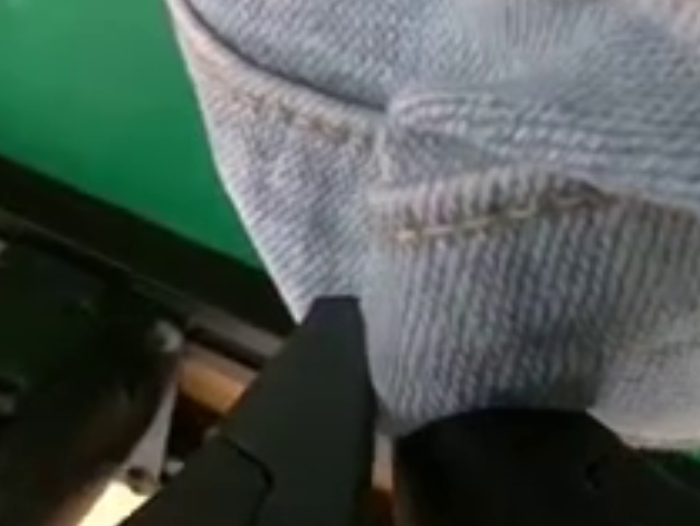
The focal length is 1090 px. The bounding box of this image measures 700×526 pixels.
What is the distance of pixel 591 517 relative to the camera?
6.7 cm

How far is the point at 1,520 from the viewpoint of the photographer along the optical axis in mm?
211

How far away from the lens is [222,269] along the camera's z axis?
262 mm

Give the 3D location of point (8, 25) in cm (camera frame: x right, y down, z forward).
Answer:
(-8.2, -5.7, 24.9)

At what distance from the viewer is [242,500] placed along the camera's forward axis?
0.220ft

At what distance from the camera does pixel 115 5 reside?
0.234m

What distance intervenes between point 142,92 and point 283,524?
19.4cm

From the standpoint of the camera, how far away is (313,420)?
0.259 feet

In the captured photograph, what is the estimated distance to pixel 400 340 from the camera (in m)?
0.090

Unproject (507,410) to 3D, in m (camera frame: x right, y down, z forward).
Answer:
(0.011, 0.011, 0.083)

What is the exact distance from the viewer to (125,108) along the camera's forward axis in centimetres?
25.1

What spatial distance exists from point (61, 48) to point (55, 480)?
0.099 metres

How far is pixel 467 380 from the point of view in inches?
3.37

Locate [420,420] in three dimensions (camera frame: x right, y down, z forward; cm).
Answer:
(0.5, 1.2, 8.8)

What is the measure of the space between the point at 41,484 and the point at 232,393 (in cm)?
5.6
